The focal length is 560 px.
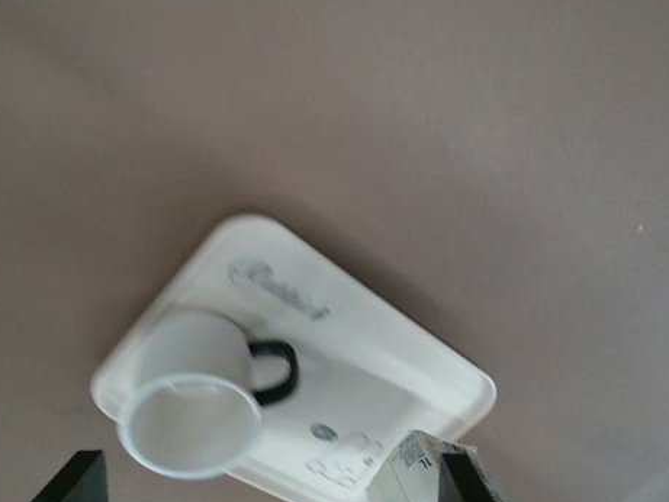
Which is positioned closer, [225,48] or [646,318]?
[225,48]

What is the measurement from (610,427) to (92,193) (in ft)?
1.765

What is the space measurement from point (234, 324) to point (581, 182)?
29.0cm

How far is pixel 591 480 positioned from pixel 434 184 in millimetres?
413

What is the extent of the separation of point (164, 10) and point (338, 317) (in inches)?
10.04

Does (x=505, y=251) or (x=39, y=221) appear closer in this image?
(x=39, y=221)

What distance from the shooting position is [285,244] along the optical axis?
41.9cm

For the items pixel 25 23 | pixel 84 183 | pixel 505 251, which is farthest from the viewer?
pixel 505 251

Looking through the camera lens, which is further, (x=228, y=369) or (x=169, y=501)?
(x=169, y=501)

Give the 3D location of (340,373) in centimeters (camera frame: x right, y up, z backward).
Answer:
(0.5, -10.6, -48.5)

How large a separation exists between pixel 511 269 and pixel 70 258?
34.4 centimetres

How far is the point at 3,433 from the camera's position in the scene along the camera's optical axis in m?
0.453

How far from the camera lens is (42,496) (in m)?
0.118

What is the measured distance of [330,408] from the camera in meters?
0.501

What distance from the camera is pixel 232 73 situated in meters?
0.362

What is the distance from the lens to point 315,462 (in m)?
0.529

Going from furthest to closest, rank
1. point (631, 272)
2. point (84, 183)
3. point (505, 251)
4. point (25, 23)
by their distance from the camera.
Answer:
point (631, 272)
point (505, 251)
point (84, 183)
point (25, 23)

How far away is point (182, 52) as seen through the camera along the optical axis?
1.151 ft

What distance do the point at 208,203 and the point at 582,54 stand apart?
28.0cm

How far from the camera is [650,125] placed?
43.2 centimetres

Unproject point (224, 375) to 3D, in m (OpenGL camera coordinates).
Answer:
(-0.073, -0.082, -0.364)

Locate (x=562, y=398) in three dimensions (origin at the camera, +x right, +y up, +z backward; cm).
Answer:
(22.0, -14.3, -54.8)

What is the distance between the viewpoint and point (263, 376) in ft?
1.548
